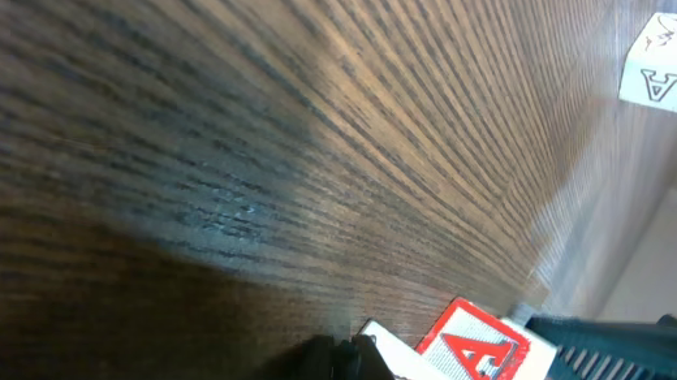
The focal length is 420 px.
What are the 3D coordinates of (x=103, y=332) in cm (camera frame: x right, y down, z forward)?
(-3.1, 1.9, 5.4)

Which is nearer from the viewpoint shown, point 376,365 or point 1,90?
point 1,90

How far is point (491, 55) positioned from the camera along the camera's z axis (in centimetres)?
10.0

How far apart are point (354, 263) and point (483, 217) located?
0.064 m

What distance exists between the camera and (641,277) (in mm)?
824

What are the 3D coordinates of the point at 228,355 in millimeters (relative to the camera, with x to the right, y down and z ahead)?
(-19, 29, 73)

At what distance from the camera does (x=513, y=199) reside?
0.152 metres

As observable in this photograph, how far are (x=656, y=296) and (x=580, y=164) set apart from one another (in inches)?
31.90

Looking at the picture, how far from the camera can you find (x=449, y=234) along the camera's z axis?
0.399 feet

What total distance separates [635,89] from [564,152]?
6.1 centimetres

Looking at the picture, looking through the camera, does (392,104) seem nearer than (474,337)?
Yes

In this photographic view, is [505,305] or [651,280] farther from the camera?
[651,280]

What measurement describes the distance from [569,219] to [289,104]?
22.7cm

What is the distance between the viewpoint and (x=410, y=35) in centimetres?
7.6

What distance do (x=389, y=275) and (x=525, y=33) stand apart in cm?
7.0

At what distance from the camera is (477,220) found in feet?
0.439

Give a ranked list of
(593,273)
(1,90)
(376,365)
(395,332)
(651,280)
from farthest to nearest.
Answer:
(651,280) > (593,273) > (395,332) > (376,365) > (1,90)

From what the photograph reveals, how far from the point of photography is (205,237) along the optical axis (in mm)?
60

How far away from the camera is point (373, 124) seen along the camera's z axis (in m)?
0.078

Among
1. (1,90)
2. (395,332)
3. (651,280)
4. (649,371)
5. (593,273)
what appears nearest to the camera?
(1,90)

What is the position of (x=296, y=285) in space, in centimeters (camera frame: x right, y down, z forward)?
(-0.8, 1.8, 8.0)

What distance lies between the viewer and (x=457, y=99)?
0.315 feet

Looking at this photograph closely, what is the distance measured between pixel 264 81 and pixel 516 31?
0.245 feet
